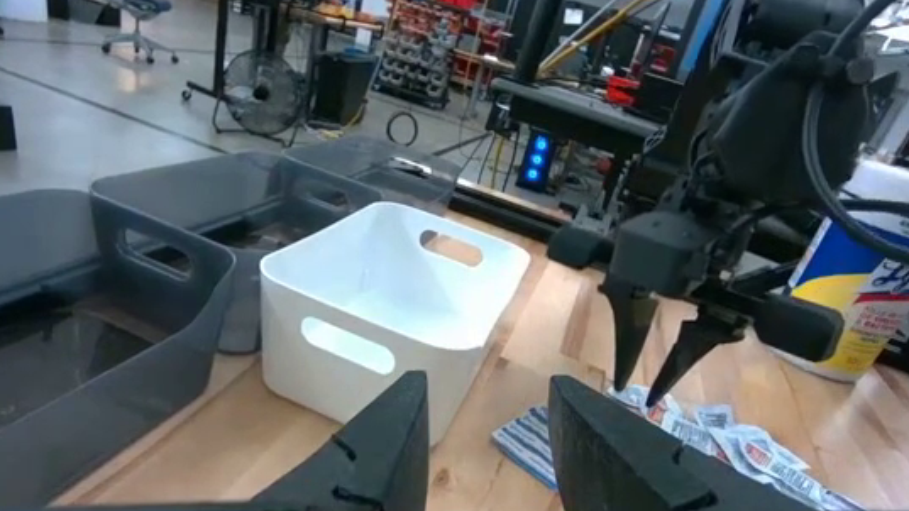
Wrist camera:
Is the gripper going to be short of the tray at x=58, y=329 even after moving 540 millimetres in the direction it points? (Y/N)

N

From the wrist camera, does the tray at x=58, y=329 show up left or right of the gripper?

left

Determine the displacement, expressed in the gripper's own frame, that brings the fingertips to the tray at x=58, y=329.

275 millimetres to the left; 88 millimetres down; 244 millimetres forward

